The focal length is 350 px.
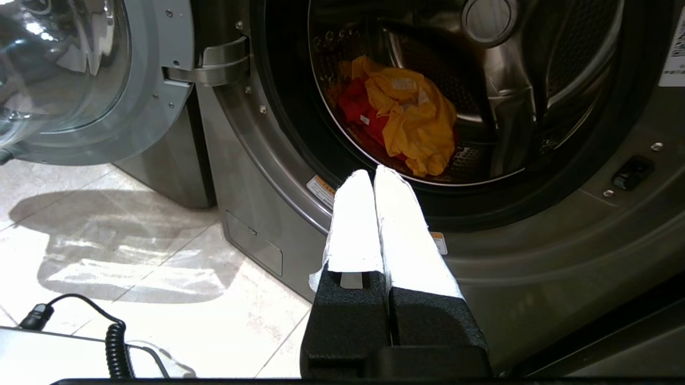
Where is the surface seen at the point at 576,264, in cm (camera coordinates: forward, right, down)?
(39.1, 26.3, 8.1)

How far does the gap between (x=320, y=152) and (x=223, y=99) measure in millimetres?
164

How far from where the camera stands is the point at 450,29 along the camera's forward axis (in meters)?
0.762

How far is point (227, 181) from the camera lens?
0.660 metres

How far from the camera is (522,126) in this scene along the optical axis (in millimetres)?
740

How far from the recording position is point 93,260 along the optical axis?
778 mm

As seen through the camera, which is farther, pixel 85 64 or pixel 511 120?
pixel 511 120

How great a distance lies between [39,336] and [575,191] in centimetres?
66.6

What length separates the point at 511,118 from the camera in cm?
75.3

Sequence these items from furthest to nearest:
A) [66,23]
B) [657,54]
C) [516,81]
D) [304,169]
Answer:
[516,81], [304,169], [66,23], [657,54]

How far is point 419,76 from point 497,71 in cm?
18.1

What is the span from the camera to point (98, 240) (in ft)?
2.671

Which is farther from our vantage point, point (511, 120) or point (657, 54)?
point (511, 120)

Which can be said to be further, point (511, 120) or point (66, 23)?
point (511, 120)

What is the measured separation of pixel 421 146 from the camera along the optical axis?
70.5cm

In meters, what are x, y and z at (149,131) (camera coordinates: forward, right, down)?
(0.502, -0.282, -0.089)

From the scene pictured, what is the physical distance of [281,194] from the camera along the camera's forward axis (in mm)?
569

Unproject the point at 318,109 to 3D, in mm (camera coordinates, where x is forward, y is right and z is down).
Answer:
(566, -42, -136)

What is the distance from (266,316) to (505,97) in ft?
2.327

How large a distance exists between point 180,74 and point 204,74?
2.9 cm

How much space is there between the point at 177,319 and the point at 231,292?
11.7cm

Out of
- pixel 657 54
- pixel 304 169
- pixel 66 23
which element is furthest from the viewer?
pixel 304 169

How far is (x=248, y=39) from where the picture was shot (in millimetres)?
474
